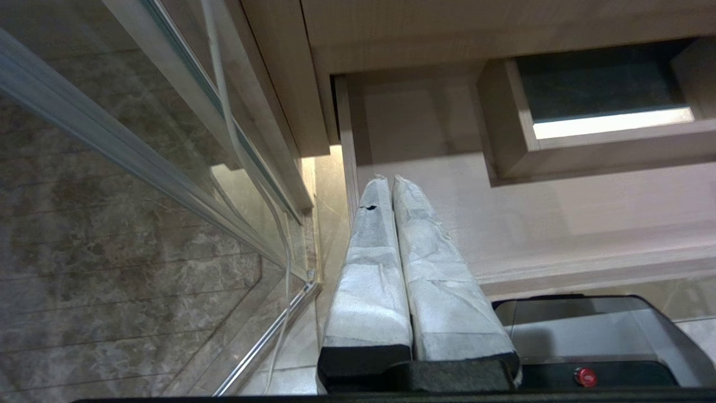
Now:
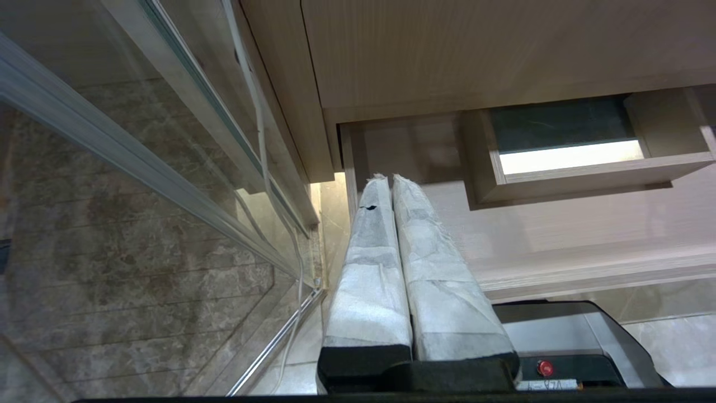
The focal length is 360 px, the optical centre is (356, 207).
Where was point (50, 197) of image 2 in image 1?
[10, 179]
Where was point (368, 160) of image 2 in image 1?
[370, 129]
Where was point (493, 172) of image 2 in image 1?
[522, 136]
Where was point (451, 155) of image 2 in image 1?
[468, 120]
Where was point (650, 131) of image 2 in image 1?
[705, 92]
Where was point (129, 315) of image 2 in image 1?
[95, 312]
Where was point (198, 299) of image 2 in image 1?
[175, 294]
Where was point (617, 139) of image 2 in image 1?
[662, 106]
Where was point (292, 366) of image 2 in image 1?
[282, 372]
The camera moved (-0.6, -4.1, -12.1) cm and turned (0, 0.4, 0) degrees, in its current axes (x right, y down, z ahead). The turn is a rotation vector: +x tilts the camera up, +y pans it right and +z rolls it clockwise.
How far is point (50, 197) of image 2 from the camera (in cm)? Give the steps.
Match in image 1: (10, 179)
Lens distortion: small
With the camera's turn undone = (10, 179) rotated by (0, -0.4, 0) degrees = (5, 179)
Shift in x = 5 - 50 = -45 px
Pixels from centre = 5 - 356 = -351 px
Depth = (focal length * move right - pixels from centre * move ahead) / shift = (360 * (-0.6) - (-351) * (-12.1)) / (-45) = (-216 - 4247.1) / (-45) = -4463.1 / (-45) = 99.2 cm
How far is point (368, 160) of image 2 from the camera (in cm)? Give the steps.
Match in image 1: (370, 129)
Lens distortion: small
With the camera's turn undone = (370, 129) rotated by (0, -0.4, 0) degrees = (367, 129)
Shift in y = 129 - 160 = -31 px
Pixels from centre = 129 - 207 = -78 px
Depth = (focal length * move down - pixels from centre * move ahead) / shift = (360 * (-4.1) - (-78) * (-12.1)) / (-31) = (-1476 - 943.8) / (-31) = -2419.8 / (-31) = 78.1 cm
